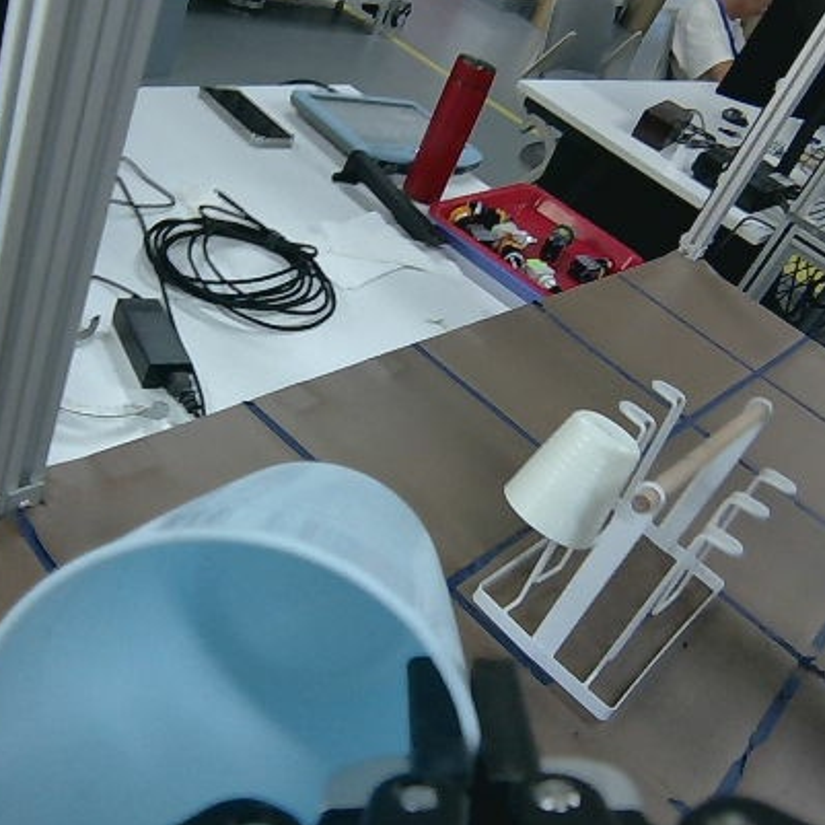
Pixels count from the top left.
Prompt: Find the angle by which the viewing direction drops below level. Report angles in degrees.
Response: ~34°

